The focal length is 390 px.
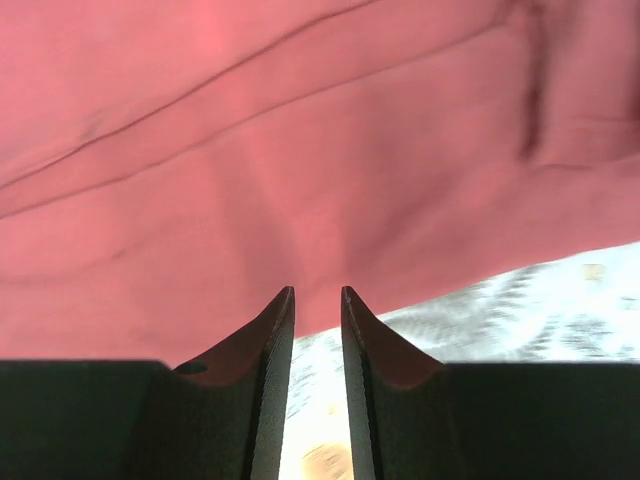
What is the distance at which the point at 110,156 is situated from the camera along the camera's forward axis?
211 millimetres

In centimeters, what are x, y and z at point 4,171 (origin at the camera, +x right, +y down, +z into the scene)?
(-18.0, -4.1, 22.1)

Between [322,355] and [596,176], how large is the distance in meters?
0.167

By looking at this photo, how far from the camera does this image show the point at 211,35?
19.1 cm

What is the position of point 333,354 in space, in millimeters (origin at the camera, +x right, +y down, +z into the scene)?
(8, 63, 226)

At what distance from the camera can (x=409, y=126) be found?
0.190 meters

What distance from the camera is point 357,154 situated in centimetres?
19.5

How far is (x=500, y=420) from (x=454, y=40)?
19.0 centimetres

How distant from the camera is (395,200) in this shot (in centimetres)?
19.9

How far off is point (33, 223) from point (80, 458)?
0.814 ft

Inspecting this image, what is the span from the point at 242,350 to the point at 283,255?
12.7cm

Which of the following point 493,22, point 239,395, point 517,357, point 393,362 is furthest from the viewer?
point 517,357

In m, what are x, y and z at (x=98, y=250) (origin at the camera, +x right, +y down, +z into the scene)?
(-0.128, 0.003, 0.226)

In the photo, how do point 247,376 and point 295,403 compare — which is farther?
point 295,403

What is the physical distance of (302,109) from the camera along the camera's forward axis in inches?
7.61

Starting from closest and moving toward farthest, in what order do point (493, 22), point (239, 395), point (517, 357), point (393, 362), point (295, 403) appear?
1. point (239, 395)
2. point (393, 362)
3. point (493, 22)
4. point (517, 357)
5. point (295, 403)

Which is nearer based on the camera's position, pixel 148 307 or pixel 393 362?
pixel 393 362

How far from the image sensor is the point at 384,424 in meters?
0.052

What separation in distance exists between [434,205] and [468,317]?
65 mm

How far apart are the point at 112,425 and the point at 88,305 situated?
239mm

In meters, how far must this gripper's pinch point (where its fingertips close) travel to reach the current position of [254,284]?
0.080

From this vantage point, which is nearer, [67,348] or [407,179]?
[407,179]

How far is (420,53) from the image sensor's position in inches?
7.18

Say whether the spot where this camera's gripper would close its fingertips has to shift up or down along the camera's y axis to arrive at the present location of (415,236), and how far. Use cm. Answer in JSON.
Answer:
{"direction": "up", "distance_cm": 2.3}

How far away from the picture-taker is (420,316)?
8.43 inches

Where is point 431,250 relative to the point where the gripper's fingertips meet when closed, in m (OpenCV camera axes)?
(0.059, -0.016, 0.054)

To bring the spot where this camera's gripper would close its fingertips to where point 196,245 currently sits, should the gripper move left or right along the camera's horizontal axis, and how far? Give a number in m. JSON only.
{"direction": "left", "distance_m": 0.068}
